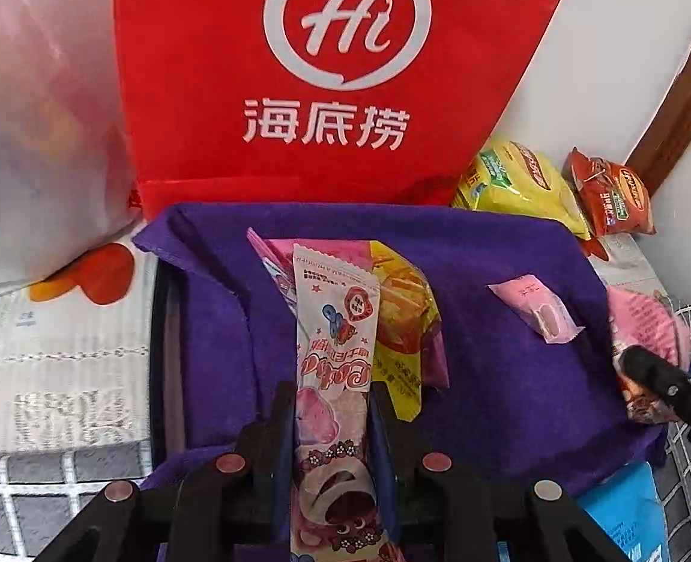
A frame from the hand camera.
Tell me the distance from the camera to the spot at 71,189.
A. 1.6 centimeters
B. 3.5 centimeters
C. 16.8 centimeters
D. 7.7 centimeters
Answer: C. 16.8 centimeters
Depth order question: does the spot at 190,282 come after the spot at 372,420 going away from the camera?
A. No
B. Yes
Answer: B. Yes
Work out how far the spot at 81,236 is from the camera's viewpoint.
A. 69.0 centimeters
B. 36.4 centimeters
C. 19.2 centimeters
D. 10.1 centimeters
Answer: C. 19.2 centimeters
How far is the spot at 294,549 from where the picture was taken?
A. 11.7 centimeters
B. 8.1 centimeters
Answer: B. 8.1 centimeters
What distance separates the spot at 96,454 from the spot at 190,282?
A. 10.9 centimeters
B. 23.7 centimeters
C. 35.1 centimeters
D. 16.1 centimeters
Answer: A. 10.9 centimeters
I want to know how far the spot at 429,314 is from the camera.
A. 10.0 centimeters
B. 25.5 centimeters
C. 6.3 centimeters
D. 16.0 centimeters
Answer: D. 16.0 centimeters
